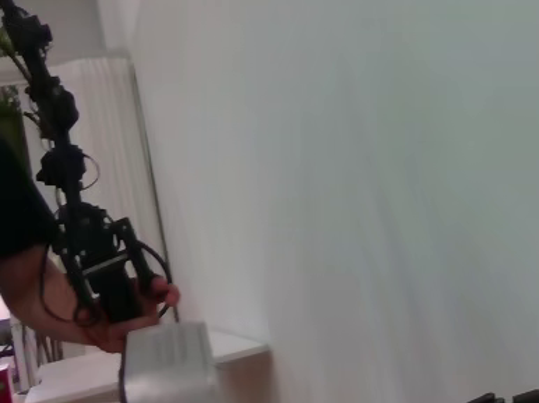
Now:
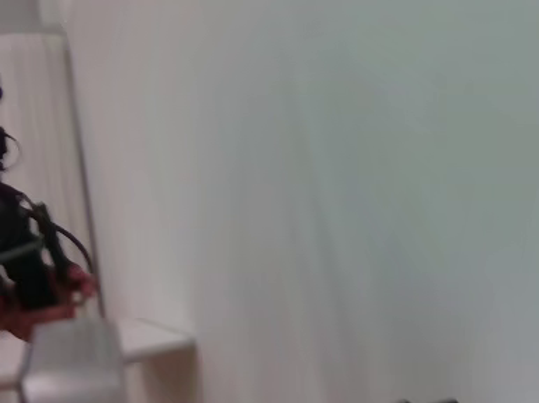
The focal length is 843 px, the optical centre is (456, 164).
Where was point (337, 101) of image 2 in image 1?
[398, 100]
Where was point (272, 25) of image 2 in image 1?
[330, 31]
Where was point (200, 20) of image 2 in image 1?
[259, 31]
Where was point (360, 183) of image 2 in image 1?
[425, 181]
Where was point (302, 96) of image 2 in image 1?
[363, 99]
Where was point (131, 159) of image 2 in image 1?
[199, 173]
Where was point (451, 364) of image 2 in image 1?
[527, 358]
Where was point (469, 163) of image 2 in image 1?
[535, 153]
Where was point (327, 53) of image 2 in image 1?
[386, 54]
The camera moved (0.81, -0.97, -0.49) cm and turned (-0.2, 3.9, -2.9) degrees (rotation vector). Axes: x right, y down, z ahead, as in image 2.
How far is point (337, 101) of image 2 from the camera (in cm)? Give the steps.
Same point in image 1: (398, 100)
Lens distortion: small
Corrected for the turn = (398, 100) rotated by (0.2, -3.9, 2.9) degrees = (343, 92)
Parallax in y = 92 - 101 = -9 px, too small to triangulate
Estimated depth ~ 95.3 cm
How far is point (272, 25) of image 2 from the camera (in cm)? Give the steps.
Same point in image 1: (330, 31)
Lens distortion: small
Corrected for the turn = (330, 31) rotated by (0.2, -3.9, 2.9) degrees = (278, 19)
Parallax in x = 278 - 272 = 6 px, too small to triangulate
Estimated depth ~ 109.2 cm
